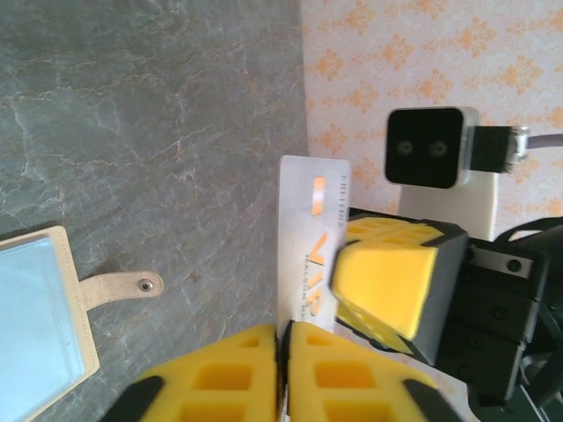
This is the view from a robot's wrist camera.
**Question:** Pixel <167, 261> is how far from pixel <119, 337>? Use cm. Number only.
**Answer:** 7.3

**Question:** Is the camera closer to pixel <186, 50> than to pixel <294, 314>? Return a boolean.
**Answer:** false

**Question:** Which is the closer of the two, pixel <119, 337> or pixel <223, 255>?
**Answer:** pixel <119, 337>

**Question:** Guess how far pixel <167, 261> is from the lens. Use cm. Number only.
**Answer:** 30.9

**Question:** Please verify whether the lens is less than 6 centimetres from pixel <354, 272>. Return a boolean.
**Answer:** false

**Question:** What distance separates pixel <301, 68> from pixel <354, 272>? Use cm. Number only.
**Answer:** 56.7

